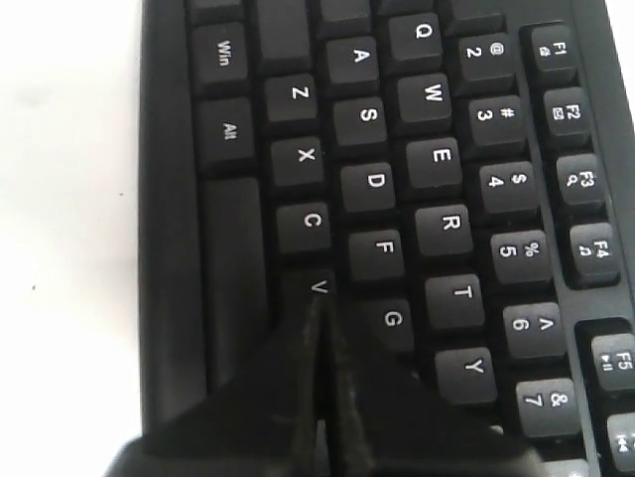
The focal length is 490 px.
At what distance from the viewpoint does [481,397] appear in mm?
125

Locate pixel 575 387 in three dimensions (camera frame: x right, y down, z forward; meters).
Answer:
(0.066, 0.043, 0.126)

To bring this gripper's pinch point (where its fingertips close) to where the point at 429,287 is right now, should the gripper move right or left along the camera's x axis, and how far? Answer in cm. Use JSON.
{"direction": "right", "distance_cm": 2.8}

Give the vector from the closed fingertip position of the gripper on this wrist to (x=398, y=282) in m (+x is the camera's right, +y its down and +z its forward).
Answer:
(0.020, -0.016, 0.012)

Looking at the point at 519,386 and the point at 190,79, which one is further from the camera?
the point at 190,79

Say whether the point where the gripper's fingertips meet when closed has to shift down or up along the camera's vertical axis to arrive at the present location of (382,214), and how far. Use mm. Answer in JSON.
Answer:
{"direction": "up", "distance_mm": 35}

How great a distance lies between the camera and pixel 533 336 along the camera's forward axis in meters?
0.127

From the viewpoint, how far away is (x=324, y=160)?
140mm

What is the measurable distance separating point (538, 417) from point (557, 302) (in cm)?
2.9

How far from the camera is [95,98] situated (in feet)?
0.541

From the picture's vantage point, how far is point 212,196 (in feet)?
0.458

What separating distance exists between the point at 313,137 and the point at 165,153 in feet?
0.146

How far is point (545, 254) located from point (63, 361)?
14.4 cm

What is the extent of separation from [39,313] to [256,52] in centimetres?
10.5

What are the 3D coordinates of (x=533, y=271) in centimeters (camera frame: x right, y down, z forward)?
(5.7, 1.4, 13.0)

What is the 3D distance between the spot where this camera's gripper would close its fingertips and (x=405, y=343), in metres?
0.023

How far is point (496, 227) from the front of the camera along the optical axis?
13.5 cm

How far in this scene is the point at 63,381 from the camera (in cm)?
15.0

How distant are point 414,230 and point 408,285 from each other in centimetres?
1.5

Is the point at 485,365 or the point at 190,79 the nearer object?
the point at 485,365

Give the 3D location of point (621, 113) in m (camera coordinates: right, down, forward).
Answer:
(0.086, -0.030, 0.139)

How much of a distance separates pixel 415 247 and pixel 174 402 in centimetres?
7.8

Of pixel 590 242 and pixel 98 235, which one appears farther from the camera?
pixel 98 235

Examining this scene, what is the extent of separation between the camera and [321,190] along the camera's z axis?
0.138 meters

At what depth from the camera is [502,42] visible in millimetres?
142
